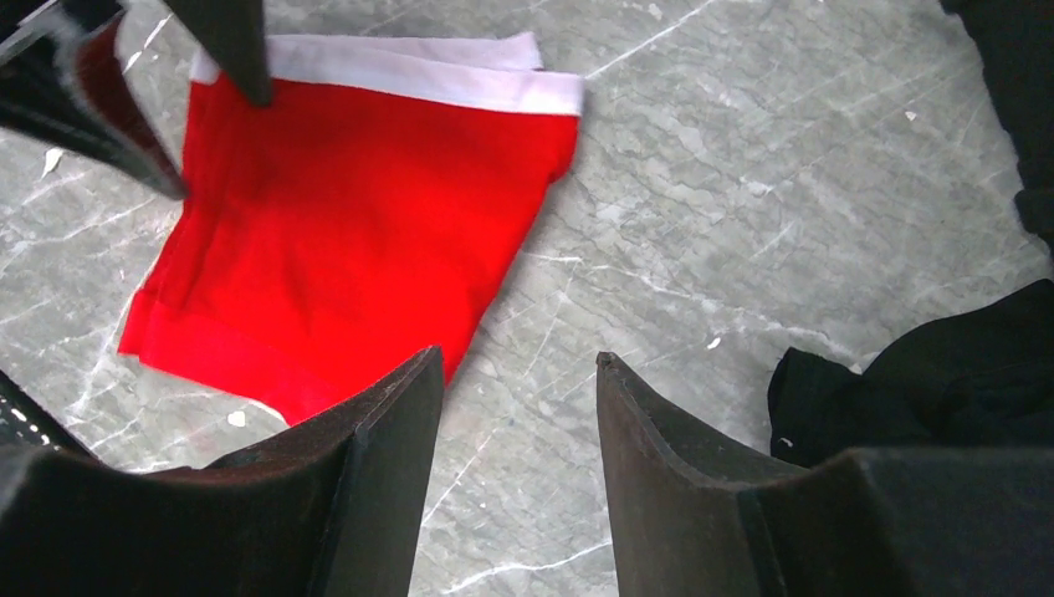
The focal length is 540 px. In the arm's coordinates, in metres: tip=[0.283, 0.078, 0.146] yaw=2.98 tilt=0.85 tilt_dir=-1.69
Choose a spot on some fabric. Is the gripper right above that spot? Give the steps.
Fabric: at (363, 204)
Where the gripper would land: (541, 325)
Error right in the image ~ -0.092 m
Error up in the image ~ 0.064 m
Image right, in the arm's axes = (cos(yaw), sin(yaw)) = (cos(2.98), sin(2.98)) = (-0.987, 0.161)
Image up, in the arm's axes = (-sin(yaw), cos(yaw)) = (-0.161, -0.987)
Move = error right * image right + error up * image up = -0.092 * (-0.987, 0.161) + 0.064 * (-0.161, -0.987) = (0.080, -0.078) m
Goal = tip + move = (0.283, 0.078) + (0.080, -0.078) = (0.363, 0.000) m
Distance to move = sqrt(0.080**2 + (-0.078)**2) = 0.112 m
Lined up (within 0.02 m)? 0.112 >= 0.02, so no
